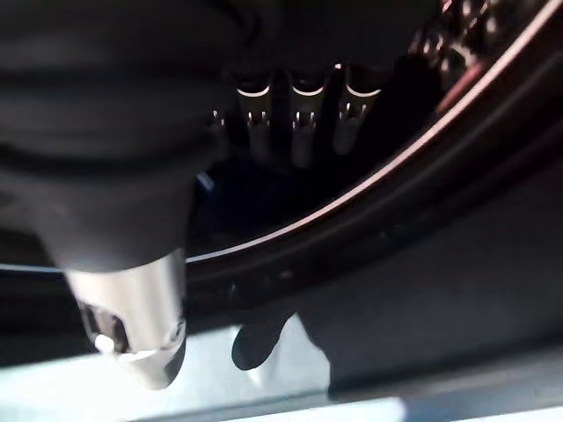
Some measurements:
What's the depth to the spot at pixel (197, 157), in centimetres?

Its depth is about 6.6 centimetres.

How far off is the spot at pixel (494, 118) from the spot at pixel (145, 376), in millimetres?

Looks like 164 millimetres.

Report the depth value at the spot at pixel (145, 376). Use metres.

Around 0.107 metres.

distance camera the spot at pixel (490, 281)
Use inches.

That's 5.5 inches.

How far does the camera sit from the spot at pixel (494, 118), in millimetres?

Close to 104 millimetres.

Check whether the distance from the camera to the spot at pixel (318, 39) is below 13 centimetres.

Yes.

